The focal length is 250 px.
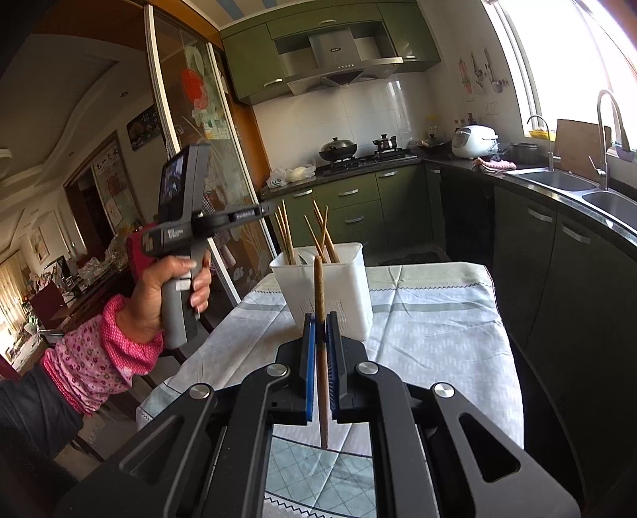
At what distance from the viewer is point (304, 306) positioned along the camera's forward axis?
1.343 feet

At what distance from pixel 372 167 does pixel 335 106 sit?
0.828 meters

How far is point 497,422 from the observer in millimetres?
192

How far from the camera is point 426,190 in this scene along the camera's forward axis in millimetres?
1737

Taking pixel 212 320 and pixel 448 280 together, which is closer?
pixel 448 280

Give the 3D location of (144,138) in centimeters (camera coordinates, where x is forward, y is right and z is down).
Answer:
(206.3, -199.8, -145.4)

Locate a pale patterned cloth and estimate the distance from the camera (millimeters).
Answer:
(430, 319), 398 millimeters

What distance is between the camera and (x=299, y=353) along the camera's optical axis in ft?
0.314

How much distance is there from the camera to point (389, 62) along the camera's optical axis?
1350 millimetres

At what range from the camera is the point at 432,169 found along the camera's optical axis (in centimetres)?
149.4

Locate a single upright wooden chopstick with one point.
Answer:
[321, 319]

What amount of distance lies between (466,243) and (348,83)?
1.609m

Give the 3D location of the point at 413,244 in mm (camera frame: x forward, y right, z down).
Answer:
(1982, 834, -155)

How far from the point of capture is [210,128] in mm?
1200

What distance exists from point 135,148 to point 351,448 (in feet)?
10.888

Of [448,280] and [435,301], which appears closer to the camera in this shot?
[435,301]

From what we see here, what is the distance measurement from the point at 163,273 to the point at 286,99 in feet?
7.632

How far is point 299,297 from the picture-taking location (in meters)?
0.403

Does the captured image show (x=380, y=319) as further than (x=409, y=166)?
No

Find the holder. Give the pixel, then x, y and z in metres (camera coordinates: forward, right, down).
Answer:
(335, 291), at (0.364, 0.028, 0.042)
